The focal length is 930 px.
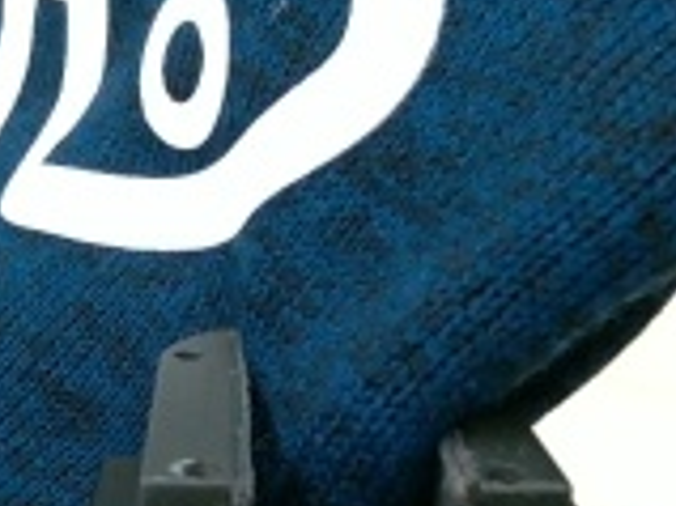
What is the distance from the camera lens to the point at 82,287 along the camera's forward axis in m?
0.117

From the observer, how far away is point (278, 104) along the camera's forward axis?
4.08 inches

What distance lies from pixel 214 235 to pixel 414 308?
0.098ft

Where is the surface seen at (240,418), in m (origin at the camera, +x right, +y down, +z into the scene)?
(-0.009, 0.014, 0.080)

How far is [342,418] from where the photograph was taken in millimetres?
83

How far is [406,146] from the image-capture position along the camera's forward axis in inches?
3.65

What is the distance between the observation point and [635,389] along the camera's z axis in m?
0.289

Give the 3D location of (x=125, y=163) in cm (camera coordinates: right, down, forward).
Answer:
(-2.8, -1.2, 12.2)

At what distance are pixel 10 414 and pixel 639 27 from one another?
0.084 m

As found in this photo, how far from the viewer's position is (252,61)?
10.8 cm

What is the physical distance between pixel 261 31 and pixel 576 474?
0.204 meters

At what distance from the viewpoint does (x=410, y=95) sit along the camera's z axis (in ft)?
0.309

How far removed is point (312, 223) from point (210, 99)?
26 millimetres

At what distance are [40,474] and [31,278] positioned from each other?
28 mm

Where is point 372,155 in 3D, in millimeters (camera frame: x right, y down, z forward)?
(3, -10, 94)

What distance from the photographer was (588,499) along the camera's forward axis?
26.8cm

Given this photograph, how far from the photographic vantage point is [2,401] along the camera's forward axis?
0.379 ft
